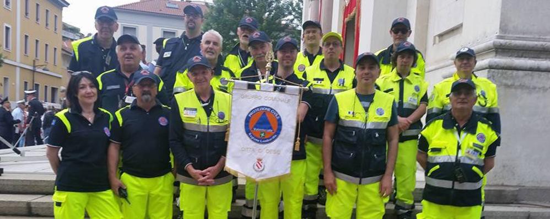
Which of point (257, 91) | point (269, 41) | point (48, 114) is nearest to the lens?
point (257, 91)

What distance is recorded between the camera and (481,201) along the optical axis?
12.8 feet

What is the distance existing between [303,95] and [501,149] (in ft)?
11.2

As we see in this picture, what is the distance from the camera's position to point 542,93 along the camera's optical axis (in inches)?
233

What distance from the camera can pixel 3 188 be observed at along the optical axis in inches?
222

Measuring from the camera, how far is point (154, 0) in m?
56.4

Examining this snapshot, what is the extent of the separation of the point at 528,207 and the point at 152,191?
4.85 m

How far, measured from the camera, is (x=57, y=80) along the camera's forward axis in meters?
43.8

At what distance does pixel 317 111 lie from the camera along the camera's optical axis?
4.61 metres

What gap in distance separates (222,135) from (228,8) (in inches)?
1187

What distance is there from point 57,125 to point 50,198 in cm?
219

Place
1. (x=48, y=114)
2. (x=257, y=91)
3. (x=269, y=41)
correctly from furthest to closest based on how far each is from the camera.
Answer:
(x=48, y=114), (x=269, y=41), (x=257, y=91)

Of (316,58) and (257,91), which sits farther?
(316,58)

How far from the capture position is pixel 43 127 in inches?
520

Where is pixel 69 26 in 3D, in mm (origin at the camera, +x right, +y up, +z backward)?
(-29661, 11992, -59750)

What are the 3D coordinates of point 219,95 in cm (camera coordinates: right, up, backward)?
(-55, 14, -411)

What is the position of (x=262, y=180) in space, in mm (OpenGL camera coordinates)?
(-112, -635, -3734)

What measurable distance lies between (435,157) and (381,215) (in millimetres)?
748

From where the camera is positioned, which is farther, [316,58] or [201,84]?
[316,58]

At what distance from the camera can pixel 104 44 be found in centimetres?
516

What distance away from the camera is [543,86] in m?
5.90

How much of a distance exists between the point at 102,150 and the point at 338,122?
225 cm

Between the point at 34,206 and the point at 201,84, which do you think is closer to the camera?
the point at 201,84
